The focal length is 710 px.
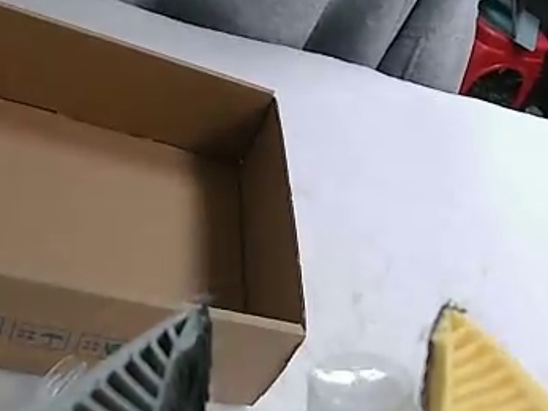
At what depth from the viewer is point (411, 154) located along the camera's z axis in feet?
1.670

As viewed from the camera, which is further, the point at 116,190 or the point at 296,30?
the point at 296,30

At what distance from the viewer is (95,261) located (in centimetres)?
33.5

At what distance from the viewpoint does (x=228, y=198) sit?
0.401 meters

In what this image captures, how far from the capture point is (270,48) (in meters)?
0.547

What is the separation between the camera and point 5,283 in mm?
259

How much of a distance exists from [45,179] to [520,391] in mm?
300

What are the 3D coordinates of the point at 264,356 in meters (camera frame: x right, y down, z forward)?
(-0.004, 0.062, 0.296)

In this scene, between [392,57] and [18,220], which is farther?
[392,57]

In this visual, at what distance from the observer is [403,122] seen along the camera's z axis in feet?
1.763

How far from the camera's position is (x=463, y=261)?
0.442m

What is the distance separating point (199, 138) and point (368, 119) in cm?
15.8

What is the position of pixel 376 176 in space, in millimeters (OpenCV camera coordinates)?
(68, -19, 473)

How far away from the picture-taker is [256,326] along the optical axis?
0.283 meters

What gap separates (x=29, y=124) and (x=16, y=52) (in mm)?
38

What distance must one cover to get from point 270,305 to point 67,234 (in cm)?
10.3

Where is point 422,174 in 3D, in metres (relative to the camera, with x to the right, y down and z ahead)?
(0.103, -0.021, 0.495)

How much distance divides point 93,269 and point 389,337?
0.156 m

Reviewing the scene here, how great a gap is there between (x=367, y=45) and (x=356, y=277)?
0.264 metres

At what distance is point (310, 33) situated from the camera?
1.870 feet

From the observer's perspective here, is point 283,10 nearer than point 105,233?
No
